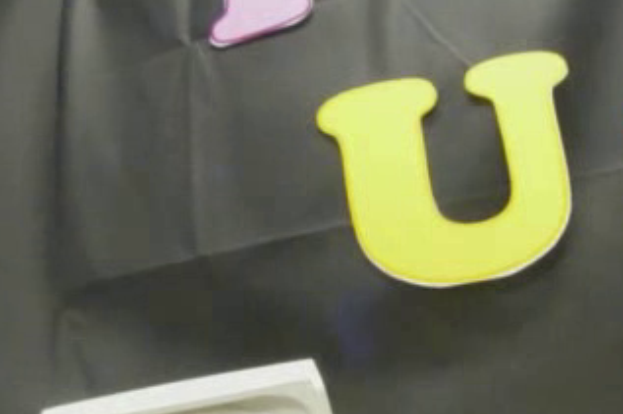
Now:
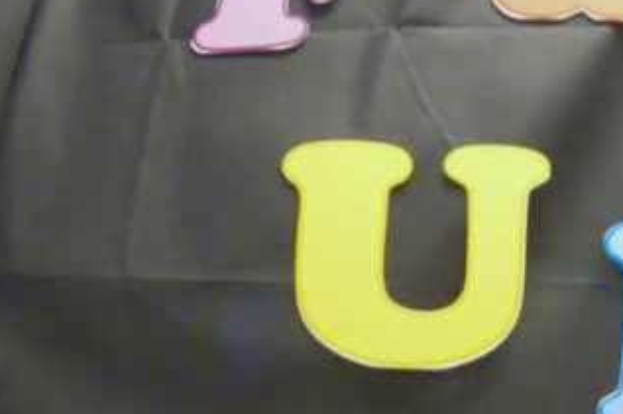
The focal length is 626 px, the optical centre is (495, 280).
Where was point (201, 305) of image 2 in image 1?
[271, 265]
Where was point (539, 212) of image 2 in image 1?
[567, 109]
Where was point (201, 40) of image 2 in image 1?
[218, 35]
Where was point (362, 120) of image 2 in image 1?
[381, 66]
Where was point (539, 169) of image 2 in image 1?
[556, 68]
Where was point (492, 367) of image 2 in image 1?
[558, 266]
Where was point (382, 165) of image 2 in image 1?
[408, 98]
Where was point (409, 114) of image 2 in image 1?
[424, 50]
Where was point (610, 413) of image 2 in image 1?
out of view
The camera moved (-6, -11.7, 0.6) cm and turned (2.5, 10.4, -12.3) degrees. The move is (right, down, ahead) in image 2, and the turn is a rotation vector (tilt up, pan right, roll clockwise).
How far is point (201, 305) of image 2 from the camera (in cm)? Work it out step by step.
Match in image 1: (271, 265)
Lens distortion: too large to triangulate
Depth ~ 81.0 cm
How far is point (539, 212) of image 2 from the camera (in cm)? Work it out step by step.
Match in image 1: (567, 109)
Lens distortion: too large to triangulate
Depth ~ 85.4 cm
